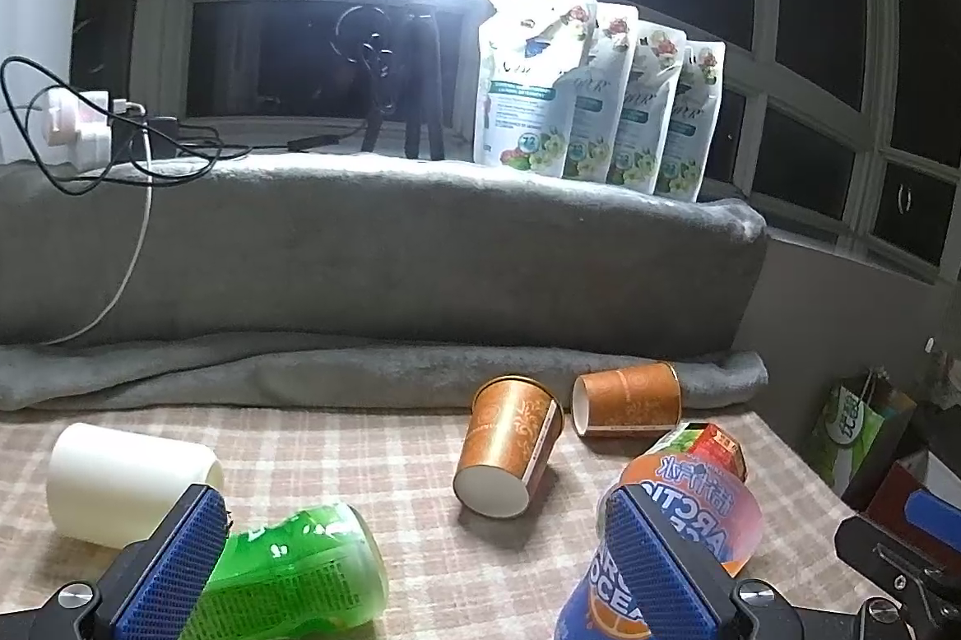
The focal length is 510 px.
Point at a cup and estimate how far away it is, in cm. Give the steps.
Pixel: (514, 427)
Opposite edges: (468, 430), (547, 464)
Size in pixels = sqrt((547 - 468)**2 + (464 - 430)**2) = 86 px
Real size ~ 5.8 cm
Depth = focal length * real size / size in pixels = 510 * 5.8 / 86 = 34.4 cm
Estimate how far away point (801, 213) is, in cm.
132.2
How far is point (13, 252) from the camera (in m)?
0.345
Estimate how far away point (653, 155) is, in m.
0.527
